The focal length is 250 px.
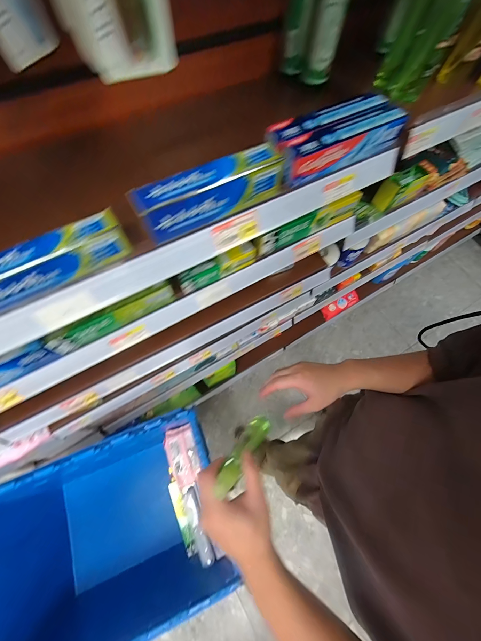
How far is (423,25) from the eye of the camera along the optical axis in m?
0.351

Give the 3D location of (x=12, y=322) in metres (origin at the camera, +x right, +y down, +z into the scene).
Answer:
(-0.263, 0.002, 0.288)

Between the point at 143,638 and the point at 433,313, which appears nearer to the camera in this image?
the point at 143,638

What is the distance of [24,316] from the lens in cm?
29.0

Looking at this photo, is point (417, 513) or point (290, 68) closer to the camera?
point (417, 513)

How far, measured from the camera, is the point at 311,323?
1556 mm

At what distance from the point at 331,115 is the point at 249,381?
1.415 meters

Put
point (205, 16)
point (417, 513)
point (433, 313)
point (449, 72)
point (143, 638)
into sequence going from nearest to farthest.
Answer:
point (417, 513)
point (205, 16)
point (449, 72)
point (143, 638)
point (433, 313)

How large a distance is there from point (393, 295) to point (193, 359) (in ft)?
5.544

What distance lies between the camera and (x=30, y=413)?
0.535m

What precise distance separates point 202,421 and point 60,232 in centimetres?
137.1

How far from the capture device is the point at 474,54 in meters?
0.406

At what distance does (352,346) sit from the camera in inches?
64.29

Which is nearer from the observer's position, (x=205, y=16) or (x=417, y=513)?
(x=417, y=513)

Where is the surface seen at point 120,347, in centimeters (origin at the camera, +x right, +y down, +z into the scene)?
(-21.7, 4.8, 45.3)

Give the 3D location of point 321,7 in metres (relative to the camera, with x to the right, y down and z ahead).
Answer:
(0.118, -0.459, 0.366)

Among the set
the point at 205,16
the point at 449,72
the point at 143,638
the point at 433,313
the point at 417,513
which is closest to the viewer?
the point at 417,513

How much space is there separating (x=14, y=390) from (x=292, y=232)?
21.98 inches

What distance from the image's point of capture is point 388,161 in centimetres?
41.7

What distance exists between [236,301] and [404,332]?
5.186 ft

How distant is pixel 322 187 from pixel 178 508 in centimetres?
96.2

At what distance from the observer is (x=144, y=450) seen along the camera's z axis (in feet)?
3.069

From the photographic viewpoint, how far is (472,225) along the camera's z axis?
1.828 m
